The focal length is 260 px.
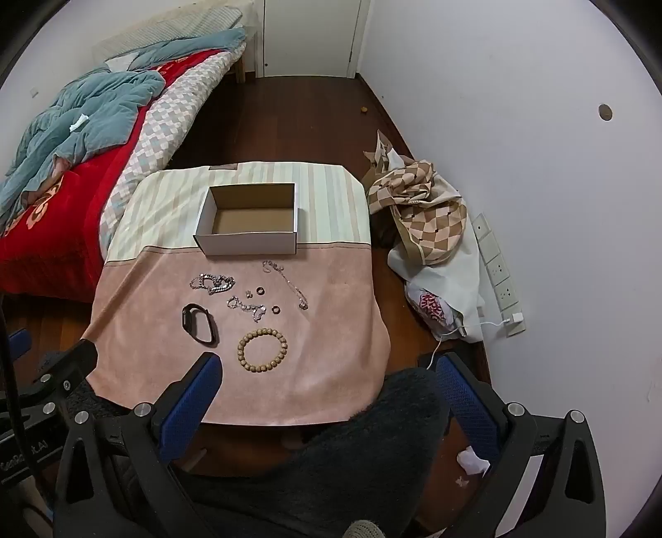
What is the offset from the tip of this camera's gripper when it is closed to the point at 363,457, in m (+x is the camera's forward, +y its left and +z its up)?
(0.167, -0.048, -0.214)

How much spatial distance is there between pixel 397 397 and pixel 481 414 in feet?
1.10

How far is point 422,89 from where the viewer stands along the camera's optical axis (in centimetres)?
100.2

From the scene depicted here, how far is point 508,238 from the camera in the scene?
2.258ft

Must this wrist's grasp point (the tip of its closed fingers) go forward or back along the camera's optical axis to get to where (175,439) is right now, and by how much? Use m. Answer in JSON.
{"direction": "back", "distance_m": 0.068}

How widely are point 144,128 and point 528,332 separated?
1.44 meters

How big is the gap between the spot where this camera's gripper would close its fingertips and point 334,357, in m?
0.29

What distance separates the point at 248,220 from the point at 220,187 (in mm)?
92

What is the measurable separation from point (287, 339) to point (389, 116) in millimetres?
1693

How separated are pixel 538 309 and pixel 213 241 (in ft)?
2.83

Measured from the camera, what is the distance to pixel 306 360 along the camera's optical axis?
1.311 feet

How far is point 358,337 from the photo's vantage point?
1.398 feet

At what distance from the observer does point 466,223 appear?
0.85m

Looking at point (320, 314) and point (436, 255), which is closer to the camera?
point (320, 314)

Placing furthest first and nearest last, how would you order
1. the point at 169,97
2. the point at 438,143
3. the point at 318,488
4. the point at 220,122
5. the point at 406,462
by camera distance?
1. the point at 220,122
2. the point at 438,143
3. the point at 169,97
4. the point at 406,462
5. the point at 318,488

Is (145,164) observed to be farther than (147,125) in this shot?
No

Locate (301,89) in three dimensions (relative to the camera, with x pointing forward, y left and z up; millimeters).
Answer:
(1683, 231, 1600)

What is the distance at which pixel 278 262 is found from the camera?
469 mm

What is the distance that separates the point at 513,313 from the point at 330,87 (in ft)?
7.11

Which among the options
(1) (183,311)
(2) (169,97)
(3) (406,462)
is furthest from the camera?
(2) (169,97)

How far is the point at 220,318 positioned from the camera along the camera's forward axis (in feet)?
1.35

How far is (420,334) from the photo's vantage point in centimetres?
90.4

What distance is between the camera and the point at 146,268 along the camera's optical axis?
41.8cm

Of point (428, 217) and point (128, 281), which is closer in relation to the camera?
point (128, 281)

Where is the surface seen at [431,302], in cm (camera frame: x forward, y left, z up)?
(77.5, -33.1, -7.1)

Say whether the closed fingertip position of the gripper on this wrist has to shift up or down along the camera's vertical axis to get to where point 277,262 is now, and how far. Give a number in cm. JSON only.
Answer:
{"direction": "up", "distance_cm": 7.0}

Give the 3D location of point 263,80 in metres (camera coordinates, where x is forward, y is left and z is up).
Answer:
(1.734, 0.592, 1.813)
